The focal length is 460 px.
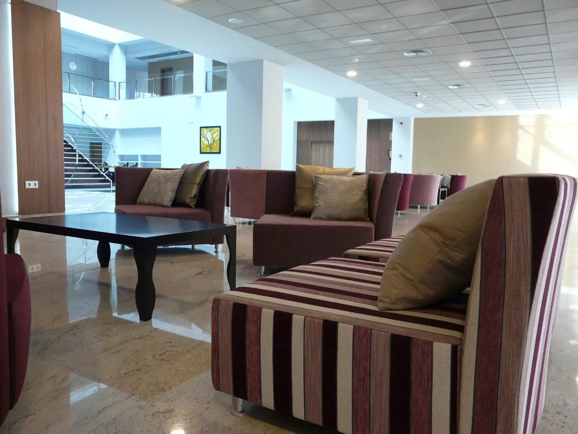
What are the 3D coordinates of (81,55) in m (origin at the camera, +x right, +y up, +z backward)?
(-7.95, 6.19, -17.64)

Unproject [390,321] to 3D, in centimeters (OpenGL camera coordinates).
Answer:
(29, -30, -130)

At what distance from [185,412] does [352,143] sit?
12.2 meters

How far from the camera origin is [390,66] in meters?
9.28

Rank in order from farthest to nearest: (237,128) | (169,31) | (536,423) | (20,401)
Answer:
(237,128) → (169,31) → (20,401) → (536,423)

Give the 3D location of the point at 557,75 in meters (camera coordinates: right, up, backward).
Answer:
(5.43, 2.86, -9.33)

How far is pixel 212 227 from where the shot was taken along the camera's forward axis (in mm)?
2844

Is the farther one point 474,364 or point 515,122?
point 515,122

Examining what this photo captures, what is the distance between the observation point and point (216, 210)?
14.4ft

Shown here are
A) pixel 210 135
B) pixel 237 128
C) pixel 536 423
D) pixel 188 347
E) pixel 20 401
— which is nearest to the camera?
pixel 536 423

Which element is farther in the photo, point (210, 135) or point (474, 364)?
point (210, 135)

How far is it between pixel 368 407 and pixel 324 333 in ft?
0.75

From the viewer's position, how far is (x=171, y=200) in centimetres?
438

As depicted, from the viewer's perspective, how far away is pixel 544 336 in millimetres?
1294

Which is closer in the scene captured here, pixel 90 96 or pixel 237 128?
pixel 237 128

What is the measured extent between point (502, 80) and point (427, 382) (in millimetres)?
10278

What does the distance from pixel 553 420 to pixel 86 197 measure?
34.7 feet

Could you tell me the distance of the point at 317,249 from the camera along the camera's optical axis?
11.0 feet

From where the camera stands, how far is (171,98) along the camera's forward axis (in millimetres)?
15242

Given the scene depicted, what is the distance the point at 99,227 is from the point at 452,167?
15516 millimetres

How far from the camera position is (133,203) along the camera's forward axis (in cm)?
465

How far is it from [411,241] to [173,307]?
1724 mm

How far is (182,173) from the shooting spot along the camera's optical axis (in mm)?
4527
